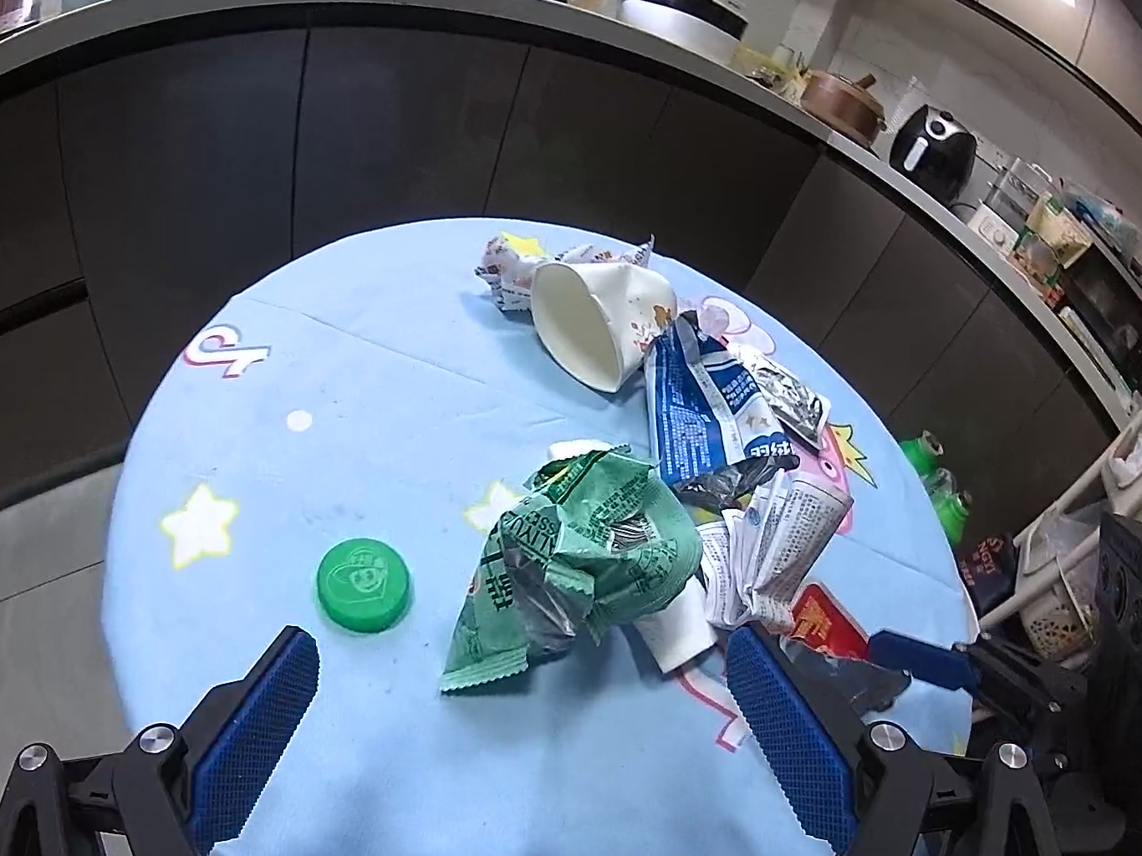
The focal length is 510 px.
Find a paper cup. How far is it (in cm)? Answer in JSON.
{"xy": [597, 313], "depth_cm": 27.2}
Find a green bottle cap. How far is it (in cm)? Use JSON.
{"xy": [360, 573], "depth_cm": 18.7}
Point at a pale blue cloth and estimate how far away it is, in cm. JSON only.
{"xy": [560, 838], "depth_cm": 15.0}
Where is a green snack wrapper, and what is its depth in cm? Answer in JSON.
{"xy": [602, 547], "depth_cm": 14.5}
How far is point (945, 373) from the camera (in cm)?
100.8
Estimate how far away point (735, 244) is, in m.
1.258
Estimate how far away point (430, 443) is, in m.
0.243
